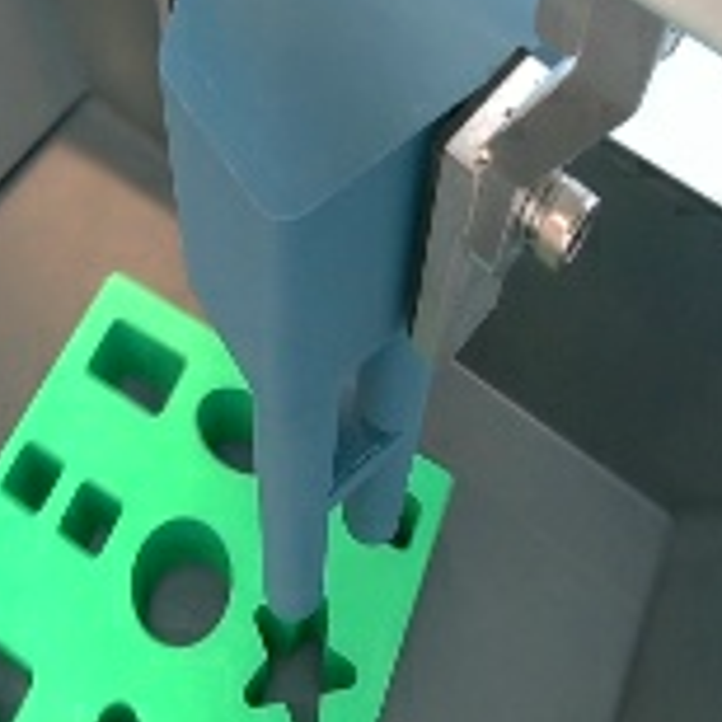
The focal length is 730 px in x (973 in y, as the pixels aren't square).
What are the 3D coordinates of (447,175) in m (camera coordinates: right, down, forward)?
(0.013, -0.022, 0.117)

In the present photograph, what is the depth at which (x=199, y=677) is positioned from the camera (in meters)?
0.358

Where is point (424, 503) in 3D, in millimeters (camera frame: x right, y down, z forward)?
(34, 59, 411)

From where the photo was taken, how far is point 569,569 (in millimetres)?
461

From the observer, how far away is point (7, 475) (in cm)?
38.6

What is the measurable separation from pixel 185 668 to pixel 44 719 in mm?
69

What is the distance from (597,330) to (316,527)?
300mm

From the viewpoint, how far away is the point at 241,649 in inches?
14.43

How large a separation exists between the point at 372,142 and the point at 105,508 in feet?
1.106

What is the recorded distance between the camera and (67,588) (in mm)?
366

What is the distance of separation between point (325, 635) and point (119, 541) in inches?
4.54

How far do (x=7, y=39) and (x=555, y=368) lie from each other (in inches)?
17.33

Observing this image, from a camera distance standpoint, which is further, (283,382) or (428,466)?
(428,466)

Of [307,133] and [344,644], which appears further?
[344,644]

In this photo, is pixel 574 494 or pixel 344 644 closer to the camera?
pixel 344 644

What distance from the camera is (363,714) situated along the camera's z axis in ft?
1.187

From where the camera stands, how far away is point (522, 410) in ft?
1.649

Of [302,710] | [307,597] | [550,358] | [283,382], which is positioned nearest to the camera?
[283,382]

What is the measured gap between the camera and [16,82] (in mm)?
536

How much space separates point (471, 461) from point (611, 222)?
0.142 meters

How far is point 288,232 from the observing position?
0.110m

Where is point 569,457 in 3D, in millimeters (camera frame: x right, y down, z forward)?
(134, 47, 493)

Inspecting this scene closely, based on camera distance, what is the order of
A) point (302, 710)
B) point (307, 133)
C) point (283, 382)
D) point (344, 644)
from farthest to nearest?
point (302, 710) → point (344, 644) → point (283, 382) → point (307, 133)
